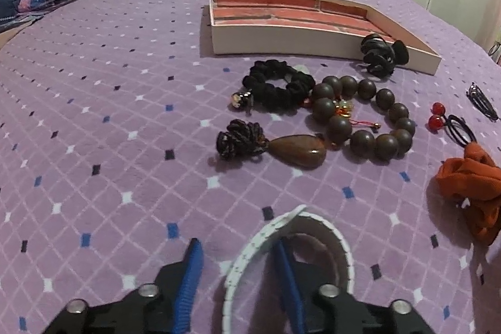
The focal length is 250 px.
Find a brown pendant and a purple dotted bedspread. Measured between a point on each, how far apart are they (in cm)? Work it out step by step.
Brown pendant: pixel (305, 151), depth ≈ 15.5 cm
Purple dotted bedspread: pixel (71, 173), depth ≈ 14.7 cm
Offset in the image plane ≈ 16.0 cm
Depth offset = 15.5 - 14.7 = 0.8 cm
Total distance = √(offset in the image plane² + depth offset²) = √(16.0² + 0.8²) = 16.0 cm
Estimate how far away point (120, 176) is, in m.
0.147
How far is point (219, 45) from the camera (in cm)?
23.8
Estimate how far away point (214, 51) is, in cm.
24.4
